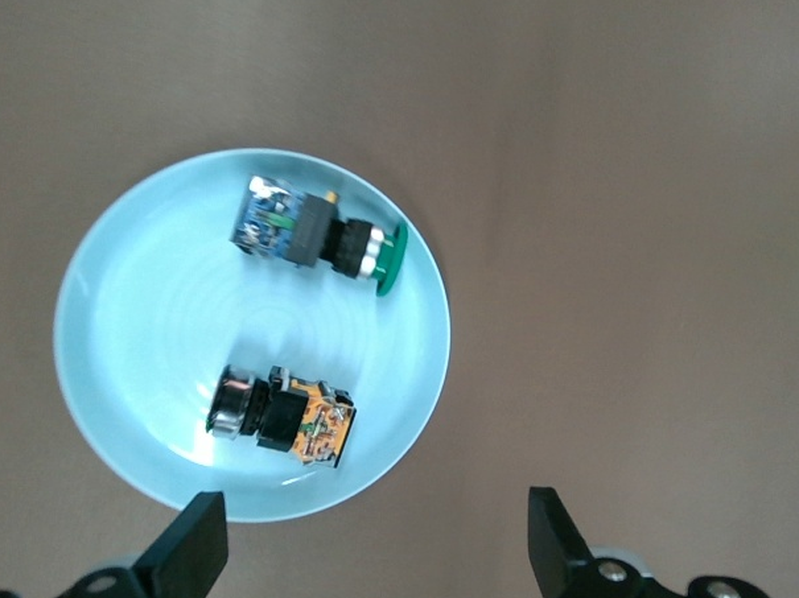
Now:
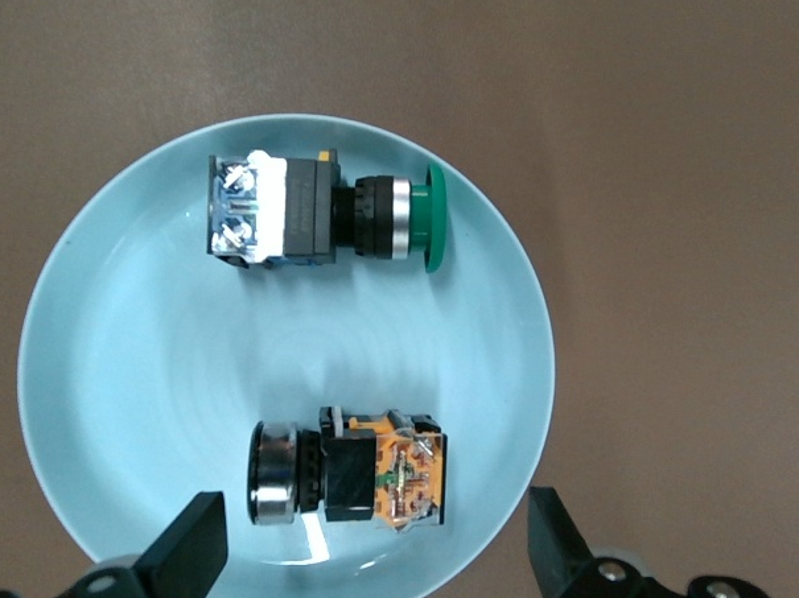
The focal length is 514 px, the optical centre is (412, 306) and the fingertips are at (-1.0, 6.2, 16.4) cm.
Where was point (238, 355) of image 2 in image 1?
[223, 312]
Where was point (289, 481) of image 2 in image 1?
[242, 411]
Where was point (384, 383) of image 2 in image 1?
[323, 361]
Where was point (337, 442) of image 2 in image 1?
[282, 394]
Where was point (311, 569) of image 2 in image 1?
[231, 476]
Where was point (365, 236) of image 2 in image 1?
[342, 261]
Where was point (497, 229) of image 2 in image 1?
[434, 279]
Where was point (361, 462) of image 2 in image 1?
[293, 412]
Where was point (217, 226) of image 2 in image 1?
[241, 223]
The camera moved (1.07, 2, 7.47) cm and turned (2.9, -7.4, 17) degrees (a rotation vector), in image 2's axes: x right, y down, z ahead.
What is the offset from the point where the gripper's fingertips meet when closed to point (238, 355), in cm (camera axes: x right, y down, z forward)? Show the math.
In image 1: (223, 312)
Lens distortion: small
Corrected for the turn = (223, 312) rotated by (-2.9, 7.4, -17) degrees = (307, 381)
Shift in x = 307 - 238 = 69 px
Pixels from centre = 307 - 412 = -105 px
Depth = (focal length × move right - pixels from centre × move ahead) / shift = (514 × 1.07 - (-105) × 7.47) / 69 = (549.98 - (-784.35)) / 69 = 1334.33 / 69 = 19.3 cm
Right of the camera = (x - centre x) × depth / focal length = (238 - 412) × 19.3 / 514 = -6.5 cm
Down from the camera = (y - centre y) × depth / focal length = (355 - 306) × 19.3 / 514 = 1.8 cm
From the fingertips = (right, down, depth) - fingertips = (-6.5, 1.8, 19.3) - (-1.0, 6.2, 16.4) = (-5.5, -4.4, 2.9) cm
Between the fingers? no
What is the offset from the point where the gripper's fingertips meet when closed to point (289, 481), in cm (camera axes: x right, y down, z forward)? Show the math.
In image 1: (242, 411)
Lens distortion: small
Corrected for the turn = (242, 411) rotated by (-2.9, 7.4, -17) degrees = (351, 470)
Shift in x = 351 - 289 = 62 px
Pixels from centre = 351 - 412 = -61 px
Depth = (focal length × move right - pixels from centre × move ahead) / shift = (514 × 1.07 - (-61) × 7.47) / 62 = (549.98 - (-455.67)) / 62 = 1005.65 / 62 = 16.2 cm
Right of the camera = (x - centre x) × depth / focal length = (289 - 412) × 16.2 / 514 = -3.9 cm
Down from the camera = (y - centre y) × depth / focal length = (481 - 306) × 16.2 / 514 = 5.5 cm
From the fingertips = (right, down, depth) - fingertips = (-3.9, 5.5, 16.2) - (-1.0, 6.2, 16.4) = (-2.9, -0.7, -0.2) cm
Between the fingers? maybe
